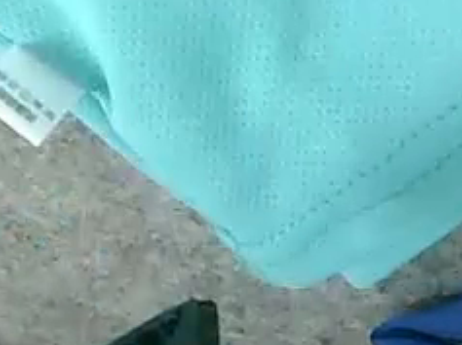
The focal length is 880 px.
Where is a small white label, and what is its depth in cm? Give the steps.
Location: (18, 88)
Edge pixels: (3, 119), (47, 64)
Apparent span = √((47 - 3)² + (119 - 64)²) = 70 px
Real span ≈ 1.3 cm
Depth = focal length × real span / apparent span = 880 × 1.3 / 70 = 16.3 cm
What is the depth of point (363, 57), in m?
0.15
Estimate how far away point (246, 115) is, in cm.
16.3
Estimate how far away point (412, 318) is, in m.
0.18
